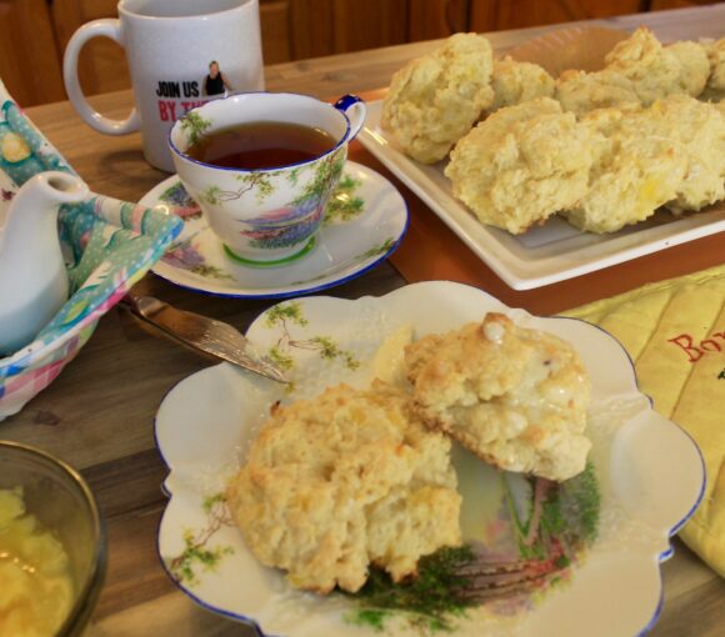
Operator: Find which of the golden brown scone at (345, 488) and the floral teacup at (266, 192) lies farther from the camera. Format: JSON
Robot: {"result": "floral teacup"}
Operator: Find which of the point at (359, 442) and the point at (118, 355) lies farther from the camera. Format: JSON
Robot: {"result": "point at (118, 355)"}
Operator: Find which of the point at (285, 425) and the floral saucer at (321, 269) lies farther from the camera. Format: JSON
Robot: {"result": "floral saucer at (321, 269)"}
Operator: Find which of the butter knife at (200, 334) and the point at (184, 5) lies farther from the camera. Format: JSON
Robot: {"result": "point at (184, 5)"}
